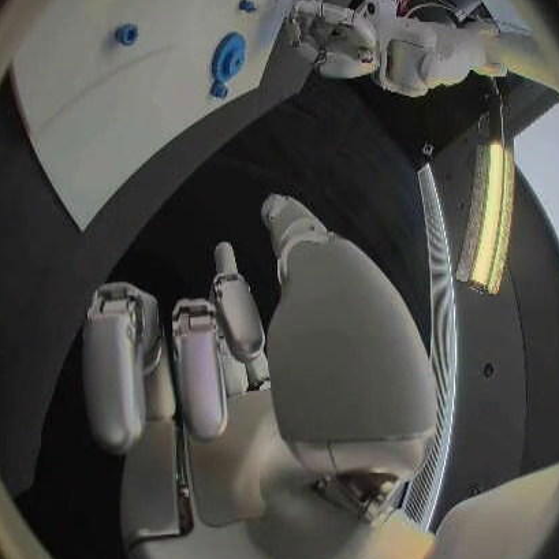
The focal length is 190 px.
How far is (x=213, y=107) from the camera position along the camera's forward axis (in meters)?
0.235

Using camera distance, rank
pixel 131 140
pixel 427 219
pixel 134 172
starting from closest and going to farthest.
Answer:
pixel 131 140, pixel 134 172, pixel 427 219

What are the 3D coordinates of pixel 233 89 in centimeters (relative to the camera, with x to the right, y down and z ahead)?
(-8.1, -26.8, 25.0)

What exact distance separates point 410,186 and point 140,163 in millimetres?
2547

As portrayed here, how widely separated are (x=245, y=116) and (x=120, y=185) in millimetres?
342

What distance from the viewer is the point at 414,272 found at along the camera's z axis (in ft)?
4.616

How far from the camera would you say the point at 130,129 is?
0.403 ft

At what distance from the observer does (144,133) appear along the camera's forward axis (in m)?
0.145

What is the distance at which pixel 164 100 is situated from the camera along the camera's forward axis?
14.2 centimetres

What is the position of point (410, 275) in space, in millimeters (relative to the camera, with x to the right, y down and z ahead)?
(1127, -29, 1342)

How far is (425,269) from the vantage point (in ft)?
5.282

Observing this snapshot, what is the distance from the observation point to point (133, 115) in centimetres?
11.6

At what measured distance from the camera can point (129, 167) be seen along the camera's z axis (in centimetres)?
15.2

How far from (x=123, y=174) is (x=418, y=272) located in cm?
201.2

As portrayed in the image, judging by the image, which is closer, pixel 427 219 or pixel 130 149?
pixel 130 149

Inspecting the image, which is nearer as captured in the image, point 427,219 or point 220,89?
point 220,89

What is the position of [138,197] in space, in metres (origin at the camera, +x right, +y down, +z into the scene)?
(-0.198, -0.093, 0.203)

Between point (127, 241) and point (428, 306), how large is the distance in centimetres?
220.2

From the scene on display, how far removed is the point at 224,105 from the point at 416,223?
6.993 feet

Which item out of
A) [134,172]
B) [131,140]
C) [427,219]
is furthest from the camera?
[427,219]

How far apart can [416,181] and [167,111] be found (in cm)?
297.5

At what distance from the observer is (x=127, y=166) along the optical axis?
148mm

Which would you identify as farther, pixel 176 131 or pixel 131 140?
pixel 176 131
